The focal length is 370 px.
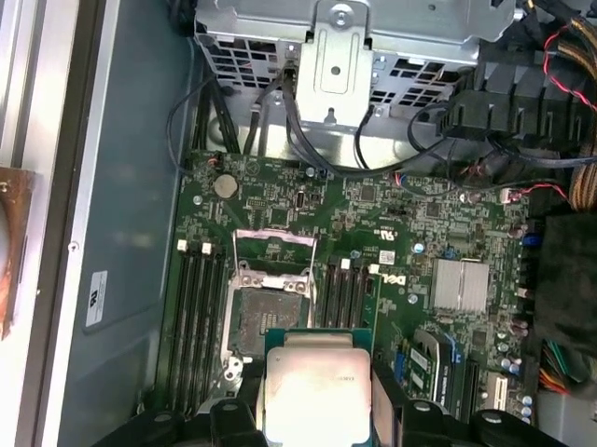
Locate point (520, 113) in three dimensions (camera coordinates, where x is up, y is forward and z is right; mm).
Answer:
(78, 251, 153)

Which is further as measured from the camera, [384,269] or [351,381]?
[384,269]

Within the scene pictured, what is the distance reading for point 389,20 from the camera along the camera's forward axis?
9.66 inches

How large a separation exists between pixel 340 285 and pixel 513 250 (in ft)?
0.51

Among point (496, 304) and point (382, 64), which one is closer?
point (382, 64)

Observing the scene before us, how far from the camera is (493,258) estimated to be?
320 millimetres

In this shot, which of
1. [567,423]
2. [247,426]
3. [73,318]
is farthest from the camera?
[567,423]

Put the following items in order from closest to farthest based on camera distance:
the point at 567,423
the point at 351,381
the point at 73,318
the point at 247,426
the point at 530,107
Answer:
the point at 247,426 < the point at 351,381 < the point at 73,318 < the point at 530,107 < the point at 567,423

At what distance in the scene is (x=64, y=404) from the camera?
17.0 cm

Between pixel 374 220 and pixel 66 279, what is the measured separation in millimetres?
233

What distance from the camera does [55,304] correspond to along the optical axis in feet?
0.55

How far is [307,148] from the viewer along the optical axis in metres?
0.27

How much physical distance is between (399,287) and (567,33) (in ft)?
0.70

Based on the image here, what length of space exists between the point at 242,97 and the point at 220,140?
4.5cm

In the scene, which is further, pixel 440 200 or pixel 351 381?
pixel 440 200

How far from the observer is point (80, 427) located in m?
0.21

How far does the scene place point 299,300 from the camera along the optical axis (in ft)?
1.03

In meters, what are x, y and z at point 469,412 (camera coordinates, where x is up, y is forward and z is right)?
(-0.156, 0.308, 0.146)

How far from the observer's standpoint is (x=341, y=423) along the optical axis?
0.478 feet

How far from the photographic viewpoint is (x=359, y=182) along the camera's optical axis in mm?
323

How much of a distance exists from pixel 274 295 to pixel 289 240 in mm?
48

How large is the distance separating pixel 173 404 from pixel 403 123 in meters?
0.32

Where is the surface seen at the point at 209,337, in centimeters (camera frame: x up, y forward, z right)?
(-9.3, 31.1, -7.3)
